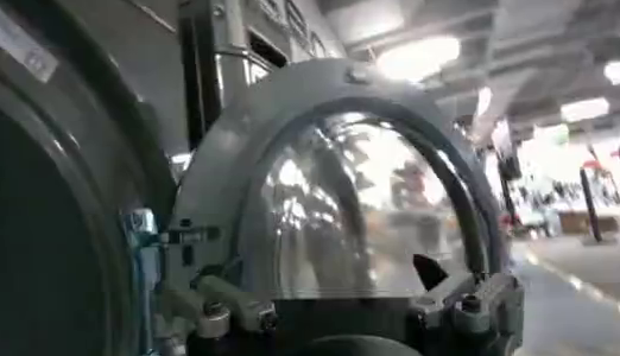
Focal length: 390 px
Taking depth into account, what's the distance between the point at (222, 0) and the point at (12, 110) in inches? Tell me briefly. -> About 15.6 inches, straight-line.
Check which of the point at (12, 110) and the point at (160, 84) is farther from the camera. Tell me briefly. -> the point at (160, 84)
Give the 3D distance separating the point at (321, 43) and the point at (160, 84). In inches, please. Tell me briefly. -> 184.3 inches
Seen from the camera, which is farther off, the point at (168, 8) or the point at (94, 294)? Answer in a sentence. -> It's the point at (168, 8).
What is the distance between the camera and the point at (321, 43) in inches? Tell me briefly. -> Close to 190.6 inches.
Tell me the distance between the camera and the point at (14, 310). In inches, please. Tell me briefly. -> About 12.7 inches.
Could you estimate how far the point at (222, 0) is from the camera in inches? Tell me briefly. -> About 24.3 inches from the camera.
